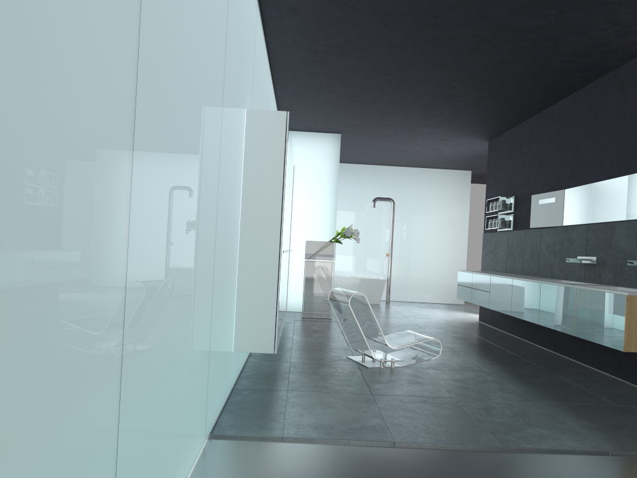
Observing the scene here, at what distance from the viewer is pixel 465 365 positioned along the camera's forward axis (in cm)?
680

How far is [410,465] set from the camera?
11.6ft

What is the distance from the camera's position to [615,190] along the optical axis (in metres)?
6.70

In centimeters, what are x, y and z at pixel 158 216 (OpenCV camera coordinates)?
(-64, -14, 220)

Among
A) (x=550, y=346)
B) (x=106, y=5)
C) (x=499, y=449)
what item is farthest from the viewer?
(x=550, y=346)

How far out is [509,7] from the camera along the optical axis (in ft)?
17.6

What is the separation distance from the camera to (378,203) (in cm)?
1541

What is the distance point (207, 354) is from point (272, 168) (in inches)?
80.5

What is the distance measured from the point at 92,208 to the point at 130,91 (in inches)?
18.7

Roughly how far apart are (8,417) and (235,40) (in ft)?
11.6

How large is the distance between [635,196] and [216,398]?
17.0ft

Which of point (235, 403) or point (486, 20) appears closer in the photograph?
point (235, 403)

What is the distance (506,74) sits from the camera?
24.1 ft

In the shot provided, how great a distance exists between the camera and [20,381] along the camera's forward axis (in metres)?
1.16

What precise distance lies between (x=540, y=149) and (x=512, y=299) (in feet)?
8.96

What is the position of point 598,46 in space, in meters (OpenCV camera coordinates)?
(3.17, -2.31, 6.23)

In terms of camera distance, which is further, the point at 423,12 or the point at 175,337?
the point at 423,12

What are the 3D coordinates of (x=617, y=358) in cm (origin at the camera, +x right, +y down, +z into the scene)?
(354, 127, 654)

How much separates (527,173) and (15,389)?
9.50 metres

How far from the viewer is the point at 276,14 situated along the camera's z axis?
19.1ft

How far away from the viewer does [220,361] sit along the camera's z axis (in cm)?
423

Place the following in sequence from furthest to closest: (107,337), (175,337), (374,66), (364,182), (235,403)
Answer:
1. (364,182)
2. (374,66)
3. (235,403)
4. (175,337)
5. (107,337)
